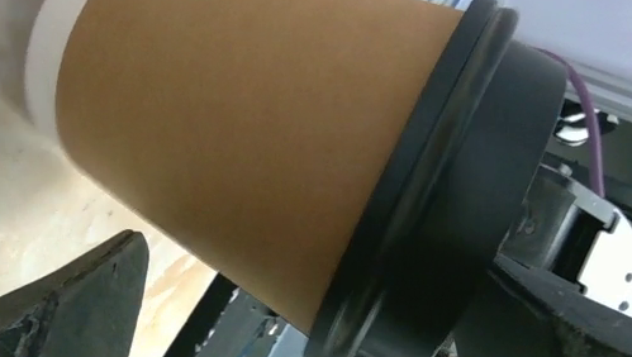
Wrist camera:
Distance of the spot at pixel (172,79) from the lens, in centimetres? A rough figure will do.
approx. 10 centimetres
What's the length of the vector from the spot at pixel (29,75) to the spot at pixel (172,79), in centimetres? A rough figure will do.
approx. 5 centimetres
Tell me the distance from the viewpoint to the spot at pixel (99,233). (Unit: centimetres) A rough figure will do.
approx. 18 centimetres
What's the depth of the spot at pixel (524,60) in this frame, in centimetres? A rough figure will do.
approx. 10 centimetres
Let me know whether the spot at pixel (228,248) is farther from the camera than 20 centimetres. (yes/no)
no
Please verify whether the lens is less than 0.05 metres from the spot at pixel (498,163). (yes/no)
no
